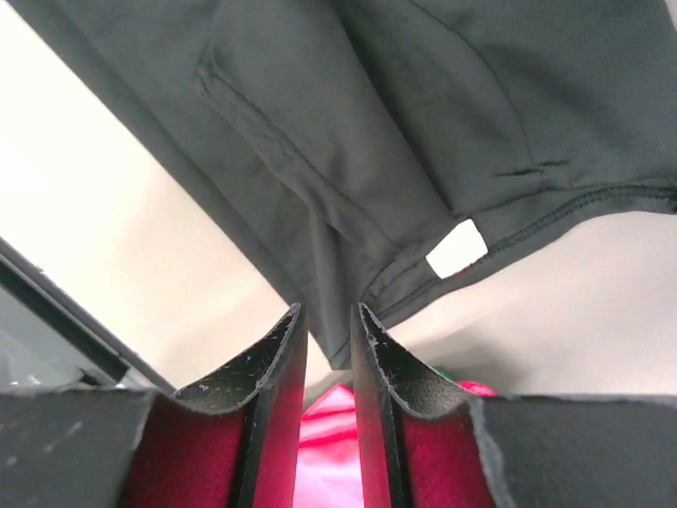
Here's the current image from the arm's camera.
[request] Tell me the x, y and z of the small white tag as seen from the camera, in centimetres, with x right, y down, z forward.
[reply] (6.8, -0.5, 22.9)
